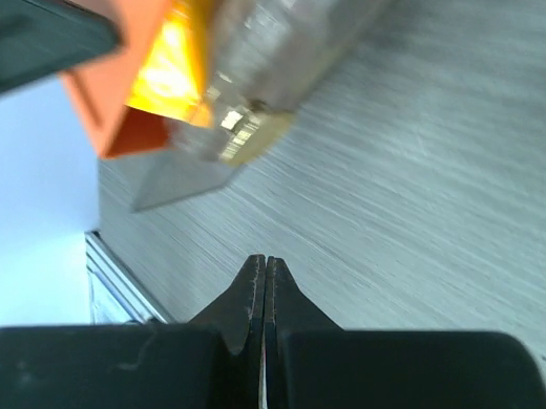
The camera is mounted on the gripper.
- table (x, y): (357, 235)
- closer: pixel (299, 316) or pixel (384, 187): pixel (299, 316)
